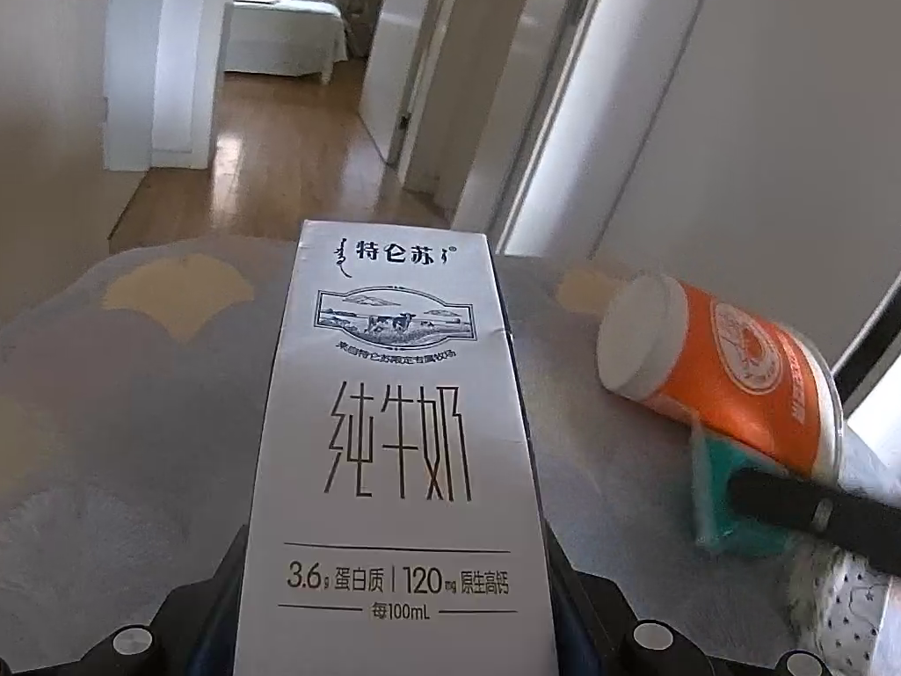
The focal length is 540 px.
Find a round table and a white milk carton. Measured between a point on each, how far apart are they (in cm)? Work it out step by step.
Round table: at (44, 433), depth ≈ 14.3 cm
White milk carton: at (396, 469), depth ≈ 10.2 cm
Offset in the image plane ≈ 10.9 cm
Depth offset = 14.3 - 10.2 = 4.1 cm
Total distance = sqrt(offset in the image plane^2 + depth offset^2) = sqrt(10.9^2 + 4.1^2) = 11.6 cm
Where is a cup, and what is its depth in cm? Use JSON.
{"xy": [737, 372], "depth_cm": 18.7}
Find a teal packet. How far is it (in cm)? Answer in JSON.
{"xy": [715, 494], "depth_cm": 16.7}
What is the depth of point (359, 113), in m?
2.779
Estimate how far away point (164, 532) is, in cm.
13.5
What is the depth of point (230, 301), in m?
0.196
